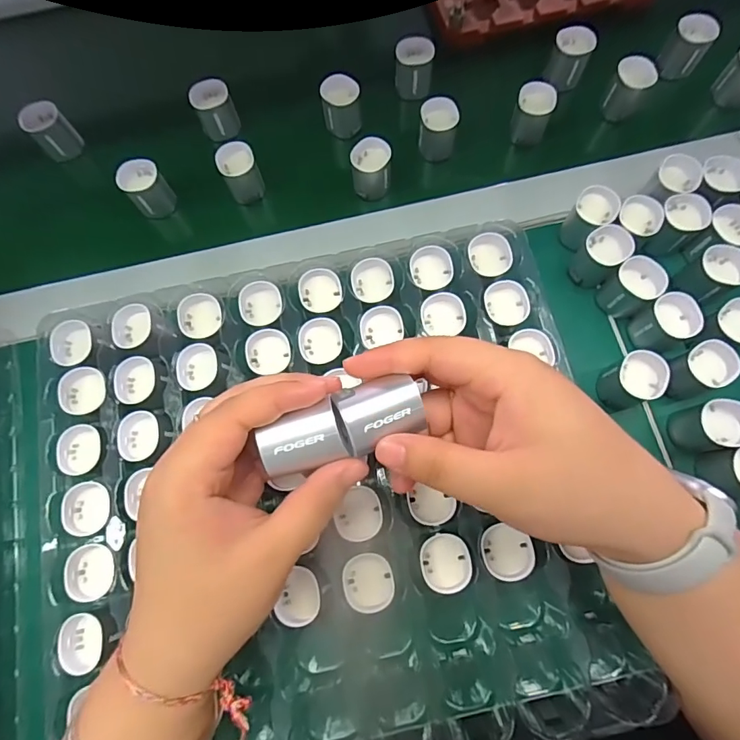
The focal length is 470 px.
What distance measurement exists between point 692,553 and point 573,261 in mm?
220

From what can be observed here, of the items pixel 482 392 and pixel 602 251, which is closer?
pixel 482 392

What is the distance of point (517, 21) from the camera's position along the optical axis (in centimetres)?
40.8

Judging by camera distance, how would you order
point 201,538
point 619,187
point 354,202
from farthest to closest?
point 354,202
point 619,187
point 201,538

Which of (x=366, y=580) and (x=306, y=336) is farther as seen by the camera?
(x=306, y=336)

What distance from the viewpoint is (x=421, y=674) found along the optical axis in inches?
10.84

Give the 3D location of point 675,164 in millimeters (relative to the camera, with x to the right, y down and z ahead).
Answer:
(213, -144, 326)

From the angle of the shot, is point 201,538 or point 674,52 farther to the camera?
point 674,52

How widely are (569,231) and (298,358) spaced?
0.217 m

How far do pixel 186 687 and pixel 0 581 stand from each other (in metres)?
0.194

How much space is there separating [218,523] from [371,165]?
0.281 meters

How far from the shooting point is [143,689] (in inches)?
7.39

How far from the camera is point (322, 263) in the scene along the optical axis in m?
0.312

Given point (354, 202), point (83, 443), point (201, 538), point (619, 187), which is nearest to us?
point (201, 538)

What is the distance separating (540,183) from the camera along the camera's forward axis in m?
0.354

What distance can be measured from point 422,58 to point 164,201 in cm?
23.6

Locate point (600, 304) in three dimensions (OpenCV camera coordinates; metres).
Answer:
(0.165, -0.047, 0.335)

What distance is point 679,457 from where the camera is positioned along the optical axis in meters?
0.303

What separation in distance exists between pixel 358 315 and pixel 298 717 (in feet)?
0.793

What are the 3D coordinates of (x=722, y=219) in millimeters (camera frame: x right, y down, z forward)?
(247, -106, 328)

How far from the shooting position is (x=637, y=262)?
1.035ft

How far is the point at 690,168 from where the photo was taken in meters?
0.324

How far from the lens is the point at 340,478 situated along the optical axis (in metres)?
0.202
